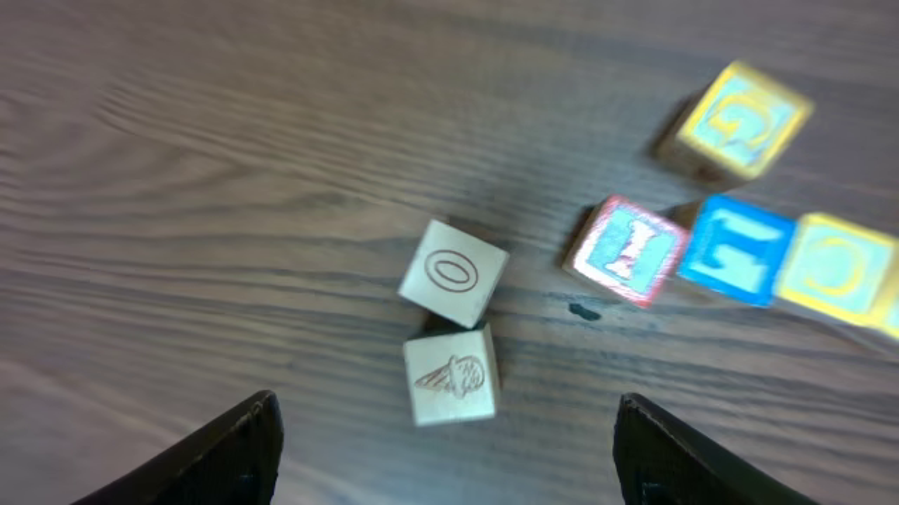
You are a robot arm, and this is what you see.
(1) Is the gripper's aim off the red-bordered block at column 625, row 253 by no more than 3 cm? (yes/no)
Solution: no
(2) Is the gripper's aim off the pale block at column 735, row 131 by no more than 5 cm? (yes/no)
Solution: no
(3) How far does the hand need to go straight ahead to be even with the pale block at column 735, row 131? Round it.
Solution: 8 cm
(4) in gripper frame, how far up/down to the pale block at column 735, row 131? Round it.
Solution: up: 5 cm
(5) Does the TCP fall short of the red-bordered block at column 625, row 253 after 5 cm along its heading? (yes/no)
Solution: yes
